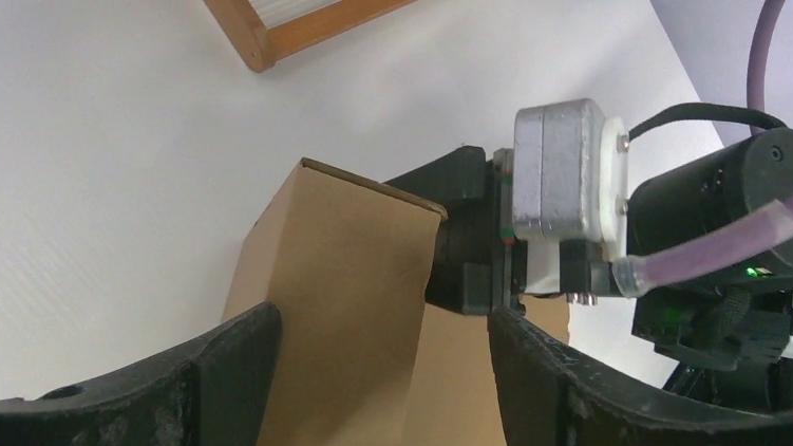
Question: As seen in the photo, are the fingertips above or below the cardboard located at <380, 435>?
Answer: In the photo, the fingertips are above the cardboard located at <380, 435>.

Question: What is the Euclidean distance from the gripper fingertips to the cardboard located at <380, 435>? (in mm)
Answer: Around 50 mm to the cardboard located at <380, 435>.

